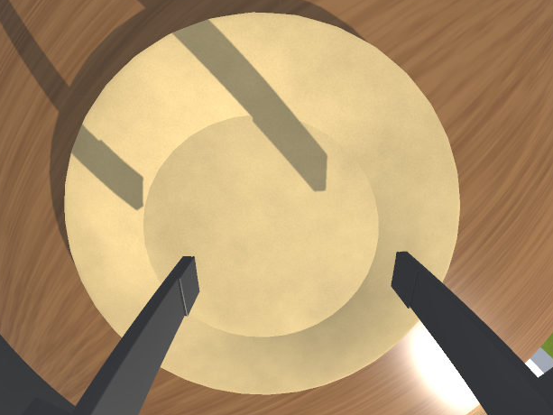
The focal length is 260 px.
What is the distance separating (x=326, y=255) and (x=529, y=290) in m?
0.246

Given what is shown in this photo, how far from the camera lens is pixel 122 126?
0.370 feet

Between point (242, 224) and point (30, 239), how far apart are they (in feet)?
0.566

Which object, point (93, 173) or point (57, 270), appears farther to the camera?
point (57, 270)

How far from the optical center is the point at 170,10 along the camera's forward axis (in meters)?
0.109

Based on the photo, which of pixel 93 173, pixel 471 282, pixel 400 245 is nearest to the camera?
pixel 93 173

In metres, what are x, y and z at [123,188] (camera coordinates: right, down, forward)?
(-0.082, -0.010, 0.124)

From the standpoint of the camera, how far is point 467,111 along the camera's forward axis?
0.129m

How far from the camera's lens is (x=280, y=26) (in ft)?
0.333

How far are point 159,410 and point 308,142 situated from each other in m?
0.274

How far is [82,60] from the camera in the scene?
0.366ft

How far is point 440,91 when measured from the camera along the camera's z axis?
12.6 cm

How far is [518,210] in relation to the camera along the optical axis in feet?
0.486

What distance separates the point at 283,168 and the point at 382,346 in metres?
0.134

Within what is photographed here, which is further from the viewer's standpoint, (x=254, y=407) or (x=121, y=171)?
(x=254, y=407)

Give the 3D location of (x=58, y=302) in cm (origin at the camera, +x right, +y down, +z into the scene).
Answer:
(-17.8, 7.8, 15.2)

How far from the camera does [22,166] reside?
12.4cm
